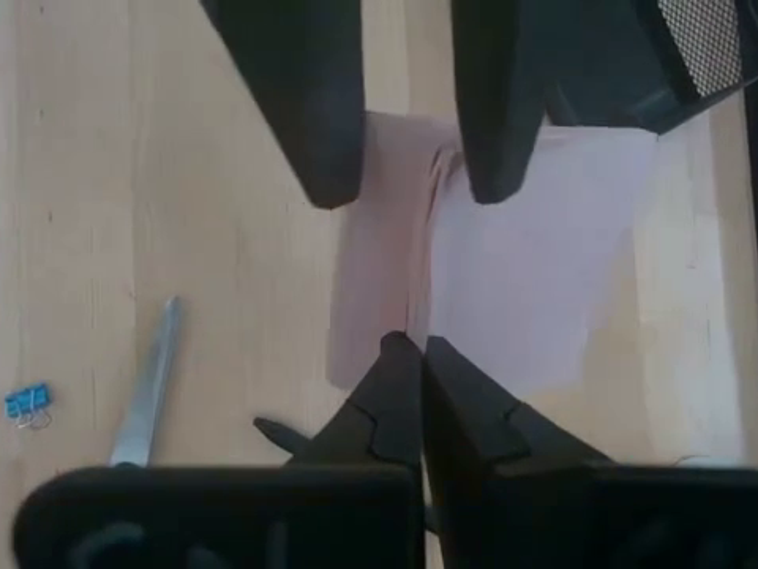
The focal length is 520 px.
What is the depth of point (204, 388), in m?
0.239
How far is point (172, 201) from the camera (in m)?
0.239
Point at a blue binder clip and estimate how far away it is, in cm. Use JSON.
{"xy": [27, 402], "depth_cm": 21.6}
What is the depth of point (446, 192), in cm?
11.2
